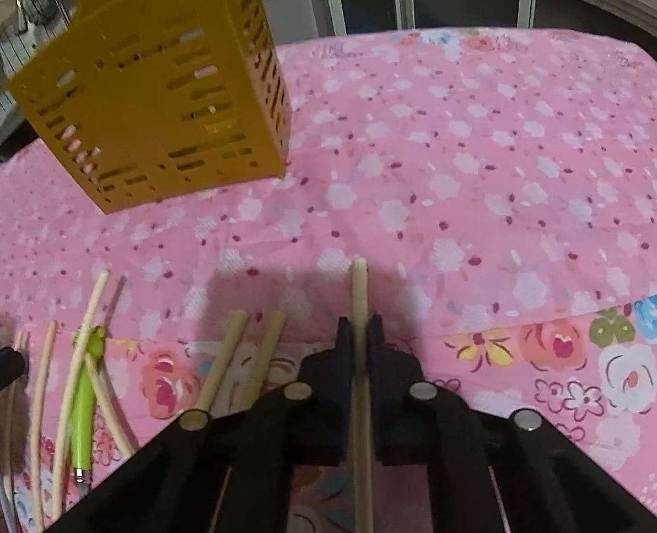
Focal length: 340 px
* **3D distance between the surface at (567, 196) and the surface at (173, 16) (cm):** 21.5
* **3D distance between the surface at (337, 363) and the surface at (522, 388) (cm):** 7.9
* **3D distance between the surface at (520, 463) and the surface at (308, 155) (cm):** 18.6
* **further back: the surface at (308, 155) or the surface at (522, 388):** surface at (308, 155)
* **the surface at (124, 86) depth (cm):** 13.2
